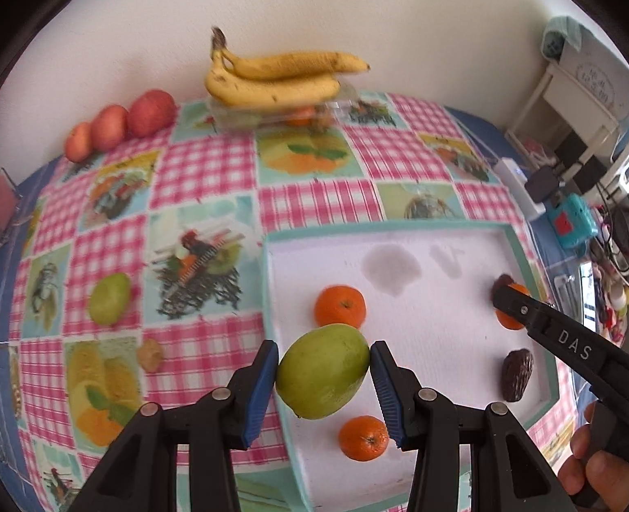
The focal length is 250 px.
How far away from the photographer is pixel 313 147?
0.939 ft

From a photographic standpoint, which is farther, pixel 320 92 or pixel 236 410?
pixel 320 92

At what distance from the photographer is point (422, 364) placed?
0.607 ft

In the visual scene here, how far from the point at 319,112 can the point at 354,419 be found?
1.044 feet

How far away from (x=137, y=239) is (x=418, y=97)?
1.774 feet

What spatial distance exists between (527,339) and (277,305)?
0.287 metres

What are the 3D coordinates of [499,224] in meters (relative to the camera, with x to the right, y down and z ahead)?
(0.223, -0.044, 0.241)

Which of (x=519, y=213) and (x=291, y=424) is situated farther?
(x=519, y=213)

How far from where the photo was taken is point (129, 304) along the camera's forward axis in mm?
184

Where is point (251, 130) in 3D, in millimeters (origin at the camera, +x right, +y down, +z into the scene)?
(-81, -165, 289)

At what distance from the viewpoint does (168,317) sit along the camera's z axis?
18.5 centimetres

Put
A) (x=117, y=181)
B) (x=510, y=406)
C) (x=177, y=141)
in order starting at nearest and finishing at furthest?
(x=510, y=406), (x=117, y=181), (x=177, y=141)

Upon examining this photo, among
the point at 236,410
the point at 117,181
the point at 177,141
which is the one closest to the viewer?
the point at 236,410

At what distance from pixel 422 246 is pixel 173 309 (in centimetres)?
24.5

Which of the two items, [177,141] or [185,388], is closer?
[185,388]

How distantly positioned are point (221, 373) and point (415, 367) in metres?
0.160

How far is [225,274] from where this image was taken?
208 mm

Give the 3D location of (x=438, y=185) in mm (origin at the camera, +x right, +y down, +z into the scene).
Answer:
(155, -92, 280)

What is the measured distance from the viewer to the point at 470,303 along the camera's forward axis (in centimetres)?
21.6

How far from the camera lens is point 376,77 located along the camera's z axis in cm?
37.0

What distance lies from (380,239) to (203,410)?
20.7 centimetres

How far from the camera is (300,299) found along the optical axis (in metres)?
0.202

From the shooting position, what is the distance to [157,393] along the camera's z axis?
154mm
